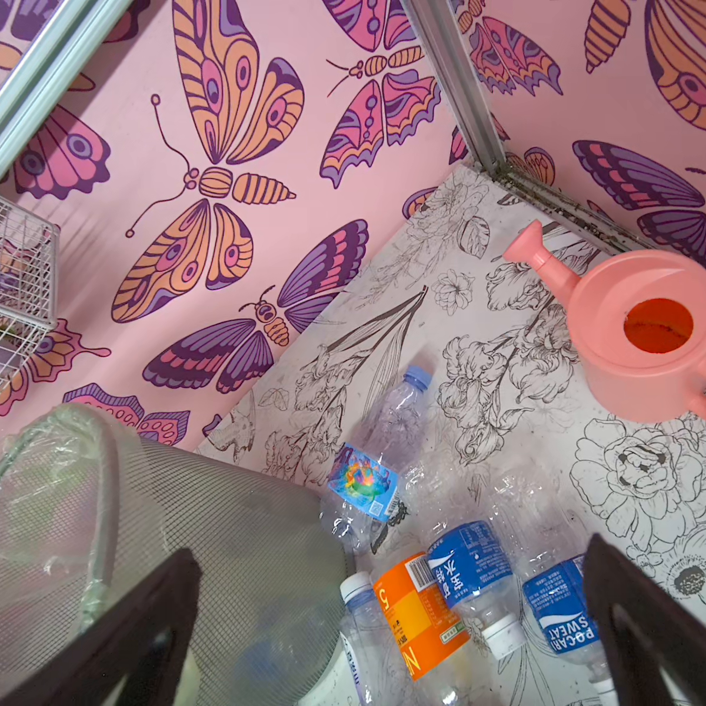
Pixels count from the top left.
[request] Suppose someone at the camera is told the barcode label at 419,569 is rightward of the pink watering can at 646,310. Were they told the truth?
[reply] No.
[request] Want the pink watering can at 646,310 farther from the image centre? Push it from which side, left or right?
[reply] Left.
